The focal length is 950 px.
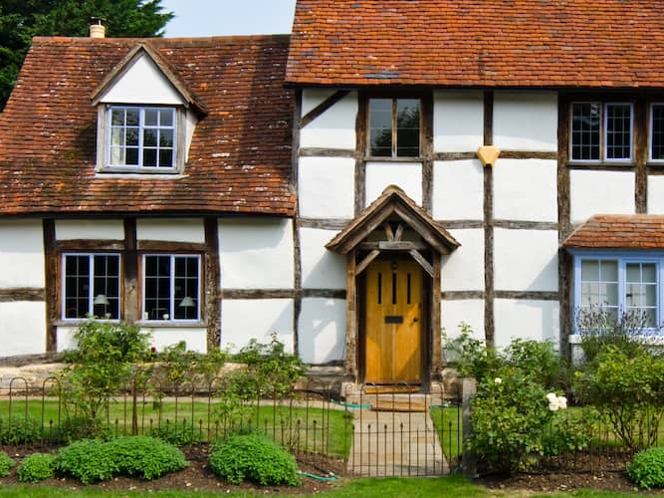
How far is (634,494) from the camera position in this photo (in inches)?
417

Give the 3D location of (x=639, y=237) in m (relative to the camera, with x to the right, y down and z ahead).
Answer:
(5.45, -0.20, 16.89)

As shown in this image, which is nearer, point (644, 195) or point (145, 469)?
point (145, 469)

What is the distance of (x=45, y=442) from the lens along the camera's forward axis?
12.0 metres

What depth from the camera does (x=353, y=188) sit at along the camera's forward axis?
56.9 ft

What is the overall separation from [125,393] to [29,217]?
443cm

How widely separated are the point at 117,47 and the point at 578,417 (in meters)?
13.1

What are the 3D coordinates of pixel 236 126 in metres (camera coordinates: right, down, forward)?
(-1.87, -2.38, 18.56)

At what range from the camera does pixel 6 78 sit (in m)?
34.5

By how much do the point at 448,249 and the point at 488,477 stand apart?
245 inches

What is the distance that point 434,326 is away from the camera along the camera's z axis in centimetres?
1694

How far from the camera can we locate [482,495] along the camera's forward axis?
10.6 meters

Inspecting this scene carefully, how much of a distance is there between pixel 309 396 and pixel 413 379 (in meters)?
2.05

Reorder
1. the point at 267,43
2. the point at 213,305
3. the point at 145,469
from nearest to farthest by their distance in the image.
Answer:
the point at 145,469 → the point at 213,305 → the point at 267,43

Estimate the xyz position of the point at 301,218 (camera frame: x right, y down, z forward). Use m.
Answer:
(-0.56, -0.55, 17.32)

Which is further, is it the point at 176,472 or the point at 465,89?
the point at 465,89

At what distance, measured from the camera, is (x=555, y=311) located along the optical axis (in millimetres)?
17318

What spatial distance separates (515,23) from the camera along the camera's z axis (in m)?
18.7

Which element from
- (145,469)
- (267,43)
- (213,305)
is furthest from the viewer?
(267,43)

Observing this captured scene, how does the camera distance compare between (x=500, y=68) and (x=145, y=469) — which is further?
(x=500, y=68)

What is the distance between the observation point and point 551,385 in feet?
53.3

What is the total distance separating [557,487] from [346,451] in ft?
9.36

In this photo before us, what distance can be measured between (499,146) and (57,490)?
10.2 metres
